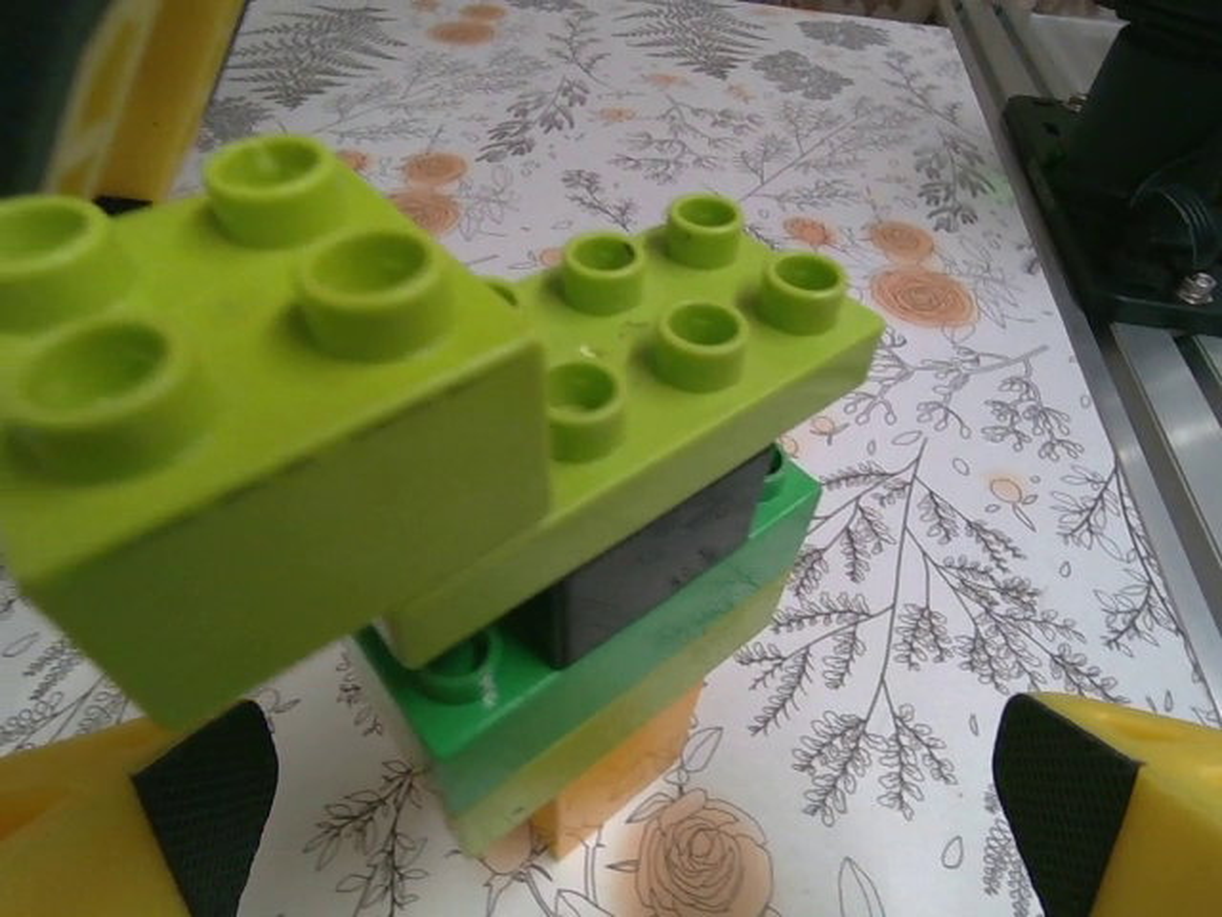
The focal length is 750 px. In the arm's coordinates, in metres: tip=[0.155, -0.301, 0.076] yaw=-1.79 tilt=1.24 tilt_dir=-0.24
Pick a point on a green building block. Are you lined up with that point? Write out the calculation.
Green building block: at (631, 440)
Where the gripper would land if lowered vertically: (631, 732)
Error right in the picture ~ -0.002 m
Error up in the picture ~ 0.008 m
Picture right, in the arm's axes = (cos(yaw), sin(yaw)) = (cos(-1.79), sin(-1.79)) = (-0.217, -0.976)
Picture up, in the arm's axes = (-sin(yaw), cos(yaw)) = (0.976, -0.217)
Move = error right * picture right + error up * picture up = -0.002 * (-0.217, -0.976) + 0.008 * (0.976, -0.217) = (0.008, 0.000) m
Target = tip + move = (0.155, -0.301) + (0.008, 0.000) = (0.163, -0.301) m
Length of the move = sqrt(0.008**2 + 0.000**2) = 0.008 m
Lined up (within 0.02 m)? 0.008 < 0.02, so yes
